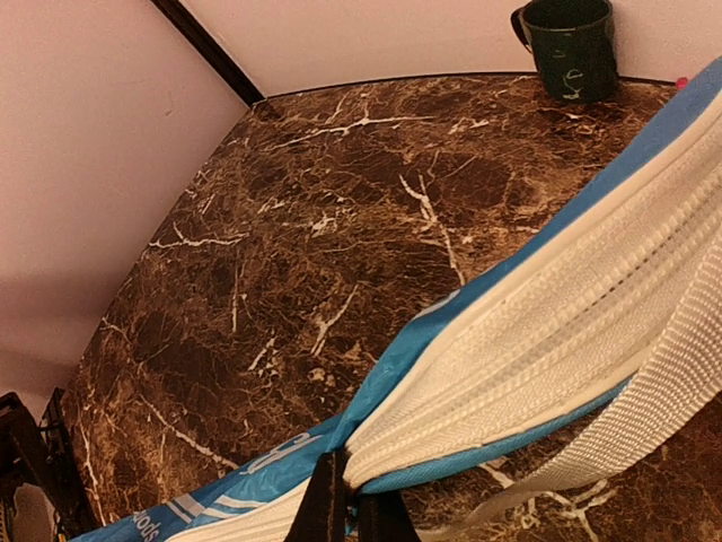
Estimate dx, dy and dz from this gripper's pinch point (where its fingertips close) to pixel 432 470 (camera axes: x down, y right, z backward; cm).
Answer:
(-1.9, 1.3, 3.5)

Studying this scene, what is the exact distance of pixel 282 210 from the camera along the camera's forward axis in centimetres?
44.8

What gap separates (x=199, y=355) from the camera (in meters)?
0.40

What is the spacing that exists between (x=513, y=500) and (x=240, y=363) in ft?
0.88

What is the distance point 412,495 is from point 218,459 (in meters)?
0.18

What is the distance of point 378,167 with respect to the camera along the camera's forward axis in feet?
1.31

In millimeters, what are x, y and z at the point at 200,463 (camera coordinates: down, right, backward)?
(180, -141, -315)

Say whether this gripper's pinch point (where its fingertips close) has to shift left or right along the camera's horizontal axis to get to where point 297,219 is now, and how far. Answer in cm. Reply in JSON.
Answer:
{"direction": "left", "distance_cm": 5.9}

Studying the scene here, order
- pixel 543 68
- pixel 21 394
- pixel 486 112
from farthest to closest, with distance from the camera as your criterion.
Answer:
pixel 21 394
pixel 486 112
pixel 543 68

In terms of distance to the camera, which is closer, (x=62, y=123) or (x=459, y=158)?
(x=459, y=158)

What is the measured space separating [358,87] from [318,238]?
0.28 metres

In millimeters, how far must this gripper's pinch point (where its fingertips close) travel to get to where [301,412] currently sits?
211

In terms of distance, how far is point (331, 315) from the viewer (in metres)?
0.33

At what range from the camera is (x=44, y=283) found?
0.54 meters

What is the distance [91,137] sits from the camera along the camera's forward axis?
1.818 feet

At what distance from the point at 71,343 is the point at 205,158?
457mm

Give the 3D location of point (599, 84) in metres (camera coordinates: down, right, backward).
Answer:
(-0.172, 0.228, -0.275)

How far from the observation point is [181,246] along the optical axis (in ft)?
1.80

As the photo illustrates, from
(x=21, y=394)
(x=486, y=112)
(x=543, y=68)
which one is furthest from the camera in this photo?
(x=21, y=394)

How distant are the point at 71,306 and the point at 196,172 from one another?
36.4 cm

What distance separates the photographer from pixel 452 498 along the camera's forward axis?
7.99 inches

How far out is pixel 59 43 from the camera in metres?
0.46

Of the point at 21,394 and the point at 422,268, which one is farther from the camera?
the point at 21,394

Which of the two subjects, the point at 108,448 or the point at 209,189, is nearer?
the point at 108,448

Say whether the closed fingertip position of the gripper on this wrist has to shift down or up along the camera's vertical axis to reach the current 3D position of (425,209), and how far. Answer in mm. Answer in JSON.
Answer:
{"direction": "up", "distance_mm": 107}

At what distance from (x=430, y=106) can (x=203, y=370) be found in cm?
38.4

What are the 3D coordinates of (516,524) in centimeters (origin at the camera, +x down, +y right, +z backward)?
(14.5, 9.5, -17.5)
